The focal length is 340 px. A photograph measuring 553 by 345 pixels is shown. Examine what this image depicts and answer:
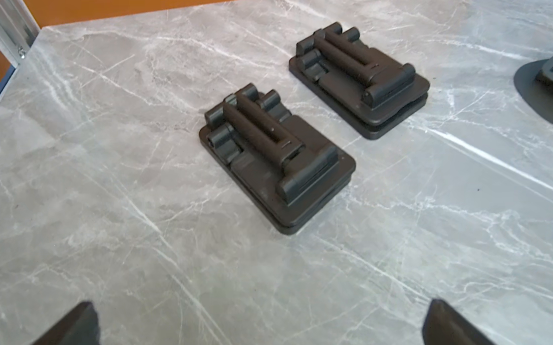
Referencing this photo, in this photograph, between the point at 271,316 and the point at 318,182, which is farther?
the point at 318,182

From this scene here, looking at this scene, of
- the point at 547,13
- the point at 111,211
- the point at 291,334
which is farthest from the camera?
the point at 547,13

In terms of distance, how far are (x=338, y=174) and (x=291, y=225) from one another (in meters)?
0.046

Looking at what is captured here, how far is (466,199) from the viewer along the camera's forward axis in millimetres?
239

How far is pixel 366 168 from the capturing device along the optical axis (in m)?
0.256

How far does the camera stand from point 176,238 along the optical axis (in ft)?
0.777

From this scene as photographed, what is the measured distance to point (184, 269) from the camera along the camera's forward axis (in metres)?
0.225

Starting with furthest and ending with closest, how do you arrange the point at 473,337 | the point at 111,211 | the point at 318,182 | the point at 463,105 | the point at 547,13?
the point at 547,13
the point at 463,105
the point at 111,211
the point at 318,182
the point at 473,337

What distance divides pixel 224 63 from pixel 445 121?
0.210 metres

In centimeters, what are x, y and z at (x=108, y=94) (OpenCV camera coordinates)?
(-16.7, -7.3, 32.0)

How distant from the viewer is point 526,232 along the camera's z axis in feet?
0.739

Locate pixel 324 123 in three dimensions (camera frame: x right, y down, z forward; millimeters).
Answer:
(40, -40, 282)

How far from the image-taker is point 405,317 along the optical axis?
0.204 meters

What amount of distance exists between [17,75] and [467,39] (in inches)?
18.53

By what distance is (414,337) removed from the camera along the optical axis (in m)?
0.199

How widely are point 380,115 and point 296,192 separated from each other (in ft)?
0.299

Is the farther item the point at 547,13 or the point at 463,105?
the point at 547,13

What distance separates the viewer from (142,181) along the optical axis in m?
0.263

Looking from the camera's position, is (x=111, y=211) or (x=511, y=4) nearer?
(x=111, y=211)

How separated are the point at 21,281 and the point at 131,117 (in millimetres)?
142

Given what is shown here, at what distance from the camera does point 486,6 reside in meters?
0.355

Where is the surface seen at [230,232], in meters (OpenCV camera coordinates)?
(-0.032, 0.037, 0.237)

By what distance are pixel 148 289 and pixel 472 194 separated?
8.80 inches
